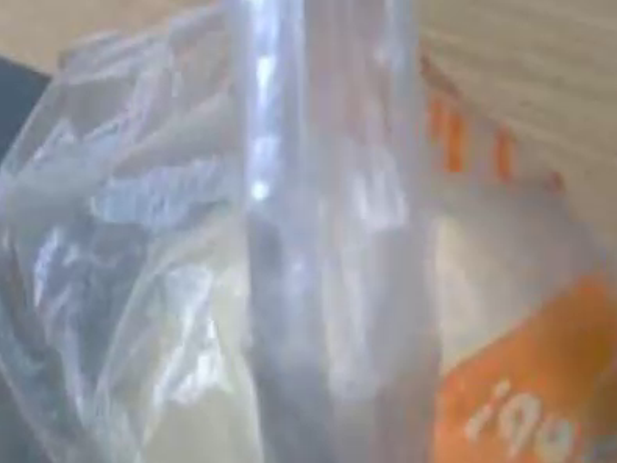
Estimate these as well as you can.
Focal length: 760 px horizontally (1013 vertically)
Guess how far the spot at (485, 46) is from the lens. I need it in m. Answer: Approximately 0.243 meters
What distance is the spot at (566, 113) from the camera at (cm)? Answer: Approximately 22.7 centimeters
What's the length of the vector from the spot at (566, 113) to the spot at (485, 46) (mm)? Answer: Approximately 29 millimeters
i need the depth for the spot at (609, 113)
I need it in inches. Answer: Approximately 9.0 inches
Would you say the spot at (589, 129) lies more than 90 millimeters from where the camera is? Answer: Yes
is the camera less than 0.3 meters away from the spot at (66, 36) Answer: Yes
